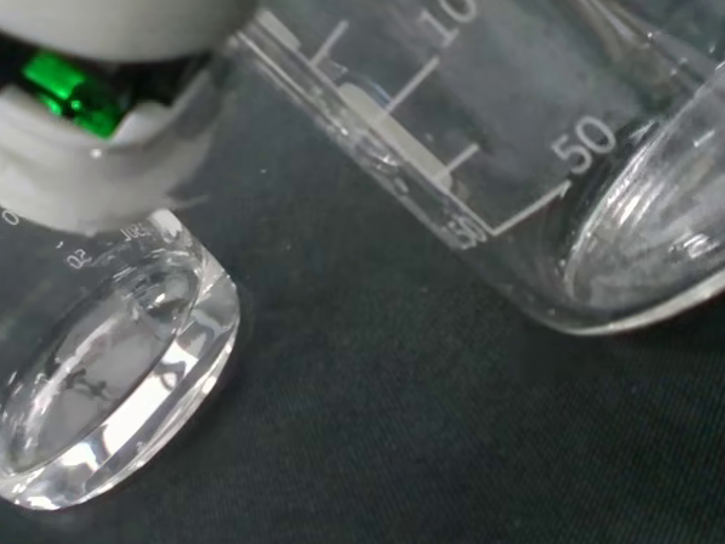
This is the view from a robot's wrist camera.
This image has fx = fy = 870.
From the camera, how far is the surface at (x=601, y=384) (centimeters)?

11.4

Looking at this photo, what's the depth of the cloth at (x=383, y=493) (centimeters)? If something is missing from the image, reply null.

12.1

